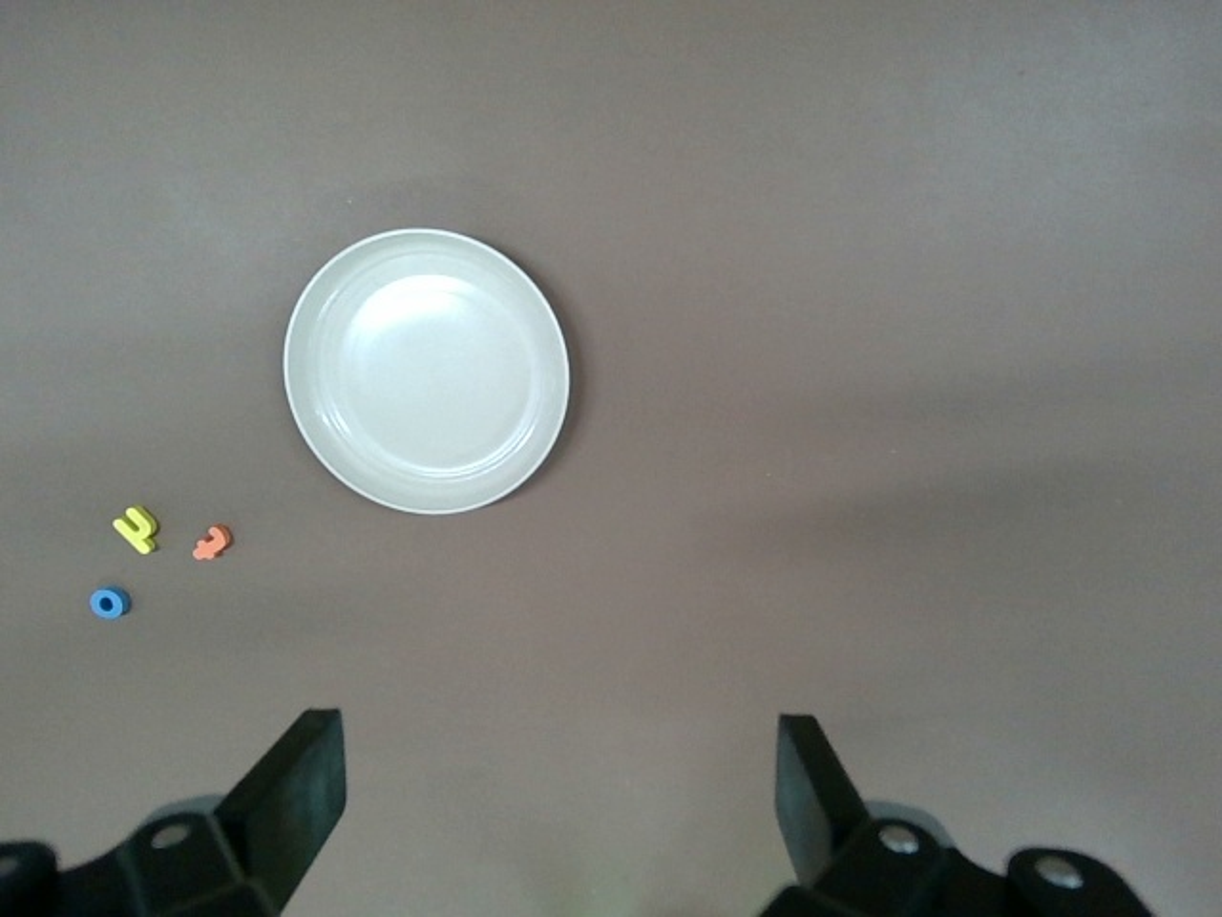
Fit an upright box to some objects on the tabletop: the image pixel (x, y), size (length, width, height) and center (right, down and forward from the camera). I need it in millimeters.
1. white plate: [426, 371]; [195, 193, 20]; [-129, -58, 527] mm

